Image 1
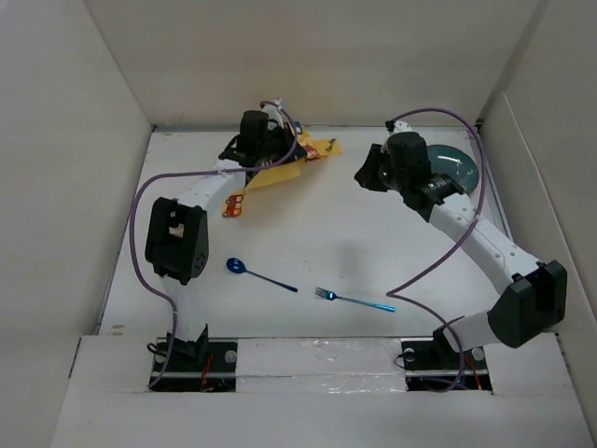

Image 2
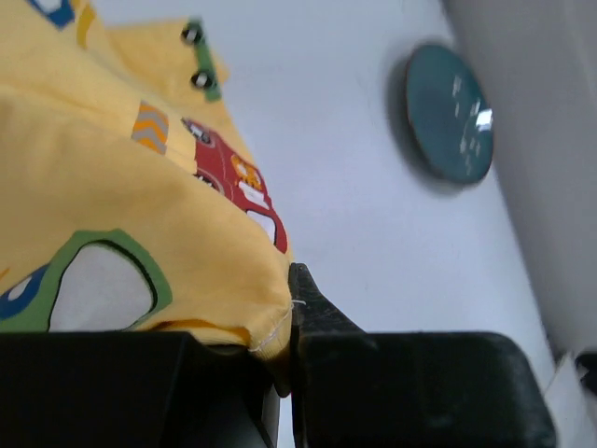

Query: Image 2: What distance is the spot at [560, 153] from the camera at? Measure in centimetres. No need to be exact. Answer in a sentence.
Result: It's about 59 centimeters away.
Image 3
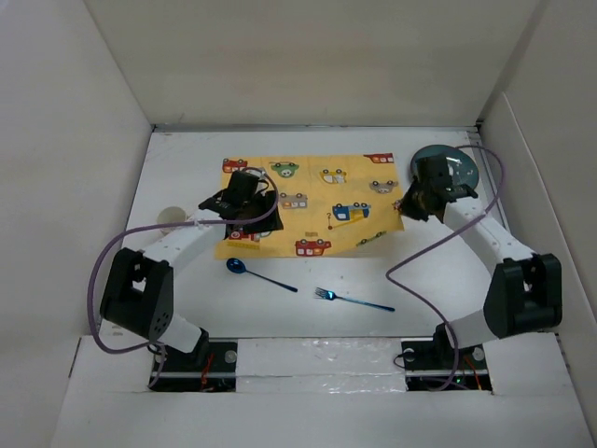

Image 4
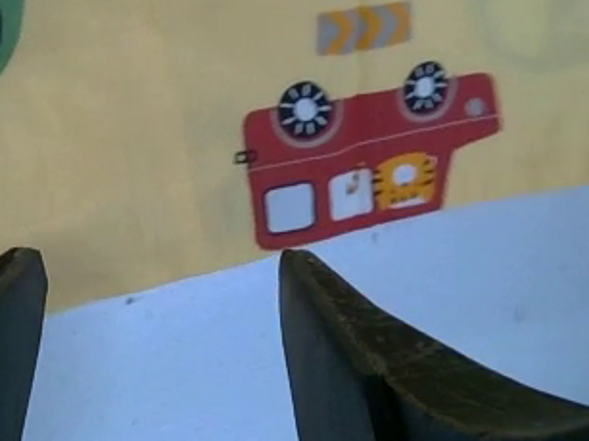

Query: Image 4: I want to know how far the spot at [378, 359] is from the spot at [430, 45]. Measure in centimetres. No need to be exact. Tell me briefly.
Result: Best guess: 19 centimeters.
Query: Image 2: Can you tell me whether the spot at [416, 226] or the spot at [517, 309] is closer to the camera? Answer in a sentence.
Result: The spot at [416, 226] is closest.
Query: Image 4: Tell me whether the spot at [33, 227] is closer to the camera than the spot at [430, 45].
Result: yes
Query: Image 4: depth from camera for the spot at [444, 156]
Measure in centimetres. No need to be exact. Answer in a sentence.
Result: The camera is 28 centimeters from the spot at [444, 156].
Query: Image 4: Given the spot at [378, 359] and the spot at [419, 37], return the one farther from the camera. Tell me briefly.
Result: Probably the spot at [419, 37].
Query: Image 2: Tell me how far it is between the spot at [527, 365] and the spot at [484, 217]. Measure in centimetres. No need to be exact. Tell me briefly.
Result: roughly 60 centimeters
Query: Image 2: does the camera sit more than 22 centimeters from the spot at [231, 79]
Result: yes
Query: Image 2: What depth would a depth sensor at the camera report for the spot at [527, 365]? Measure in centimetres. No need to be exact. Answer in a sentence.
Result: I'd estimate 3 centimeters.
